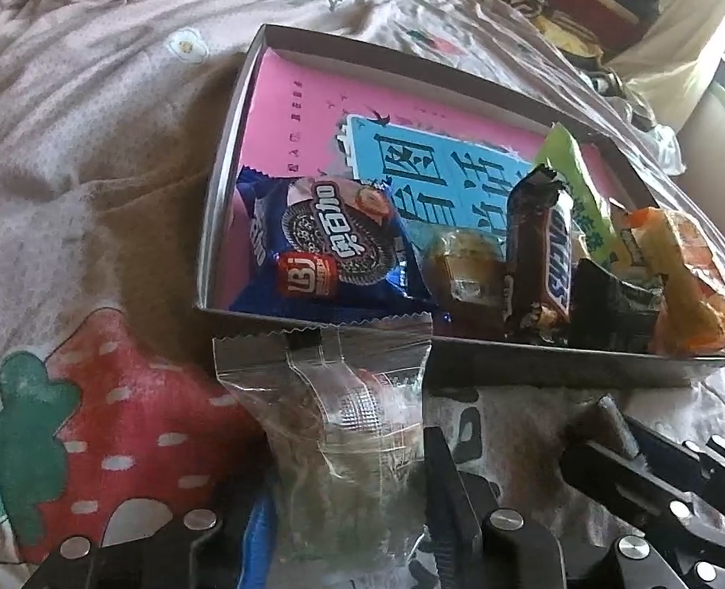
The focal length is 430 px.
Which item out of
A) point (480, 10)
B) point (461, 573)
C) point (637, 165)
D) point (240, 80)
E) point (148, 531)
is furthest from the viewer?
point (480, 10)

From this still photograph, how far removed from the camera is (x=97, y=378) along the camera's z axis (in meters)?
0.10

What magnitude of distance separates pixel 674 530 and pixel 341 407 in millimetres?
111

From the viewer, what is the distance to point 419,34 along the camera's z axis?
417mm

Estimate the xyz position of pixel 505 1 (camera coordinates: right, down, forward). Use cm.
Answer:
(50.6, -106.0, 120.7)

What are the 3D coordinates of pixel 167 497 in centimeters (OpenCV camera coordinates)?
(-5.1, 5.2, 9.4)

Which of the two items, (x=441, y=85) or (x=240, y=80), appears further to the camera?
(x=441, y=85)

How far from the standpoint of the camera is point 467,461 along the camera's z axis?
0.445 feet

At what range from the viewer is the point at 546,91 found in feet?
1.50

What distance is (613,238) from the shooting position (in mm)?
211

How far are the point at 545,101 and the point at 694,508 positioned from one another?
1.507ft

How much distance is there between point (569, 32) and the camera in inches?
51.03

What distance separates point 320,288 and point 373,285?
0.02 metres

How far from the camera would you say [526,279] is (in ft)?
0.50

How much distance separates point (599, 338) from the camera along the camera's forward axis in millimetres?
169

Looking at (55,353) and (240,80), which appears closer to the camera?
(55,353)

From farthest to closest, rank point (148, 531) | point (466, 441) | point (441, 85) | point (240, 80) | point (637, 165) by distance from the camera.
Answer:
1. point (637, 165)
2. point (441, 85)
3. point (240, 80)
4. point (466, 441)
5. point (148, 531)

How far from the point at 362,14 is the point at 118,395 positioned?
45.6cm

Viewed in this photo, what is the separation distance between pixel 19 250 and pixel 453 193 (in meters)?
0.21

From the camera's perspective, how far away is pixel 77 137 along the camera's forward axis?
0.515ft

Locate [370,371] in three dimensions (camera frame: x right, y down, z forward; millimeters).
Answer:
(2, 19, 102)

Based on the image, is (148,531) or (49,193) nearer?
(148,531)

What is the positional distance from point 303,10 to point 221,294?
0.35 meters
